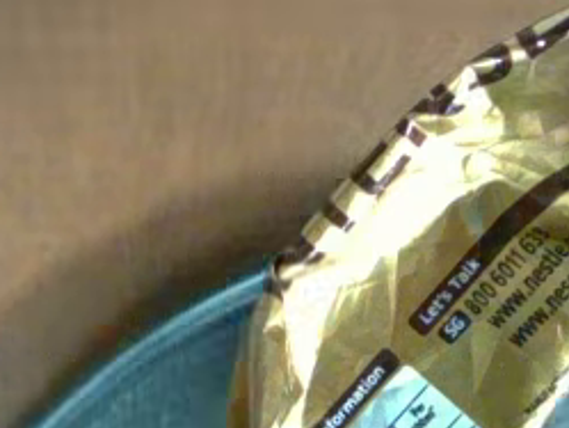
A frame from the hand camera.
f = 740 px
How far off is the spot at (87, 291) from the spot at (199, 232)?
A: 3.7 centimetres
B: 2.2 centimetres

A

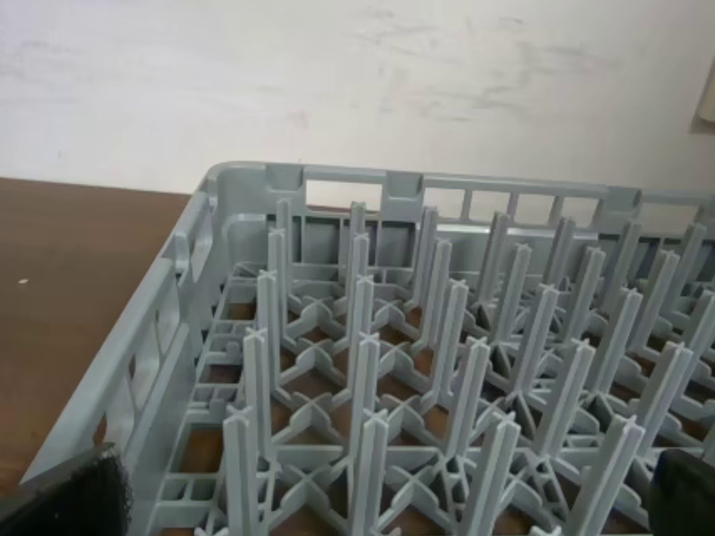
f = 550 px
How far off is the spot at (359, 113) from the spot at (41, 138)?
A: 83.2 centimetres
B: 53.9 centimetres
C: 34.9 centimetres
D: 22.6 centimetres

C

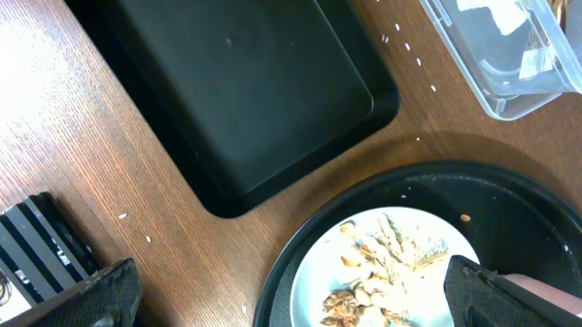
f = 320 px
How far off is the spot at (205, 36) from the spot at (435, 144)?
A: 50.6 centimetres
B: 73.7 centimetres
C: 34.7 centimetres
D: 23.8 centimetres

D

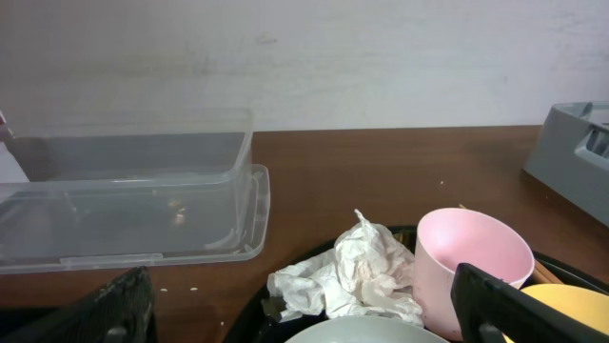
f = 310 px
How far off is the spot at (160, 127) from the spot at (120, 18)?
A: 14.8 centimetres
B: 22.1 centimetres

B

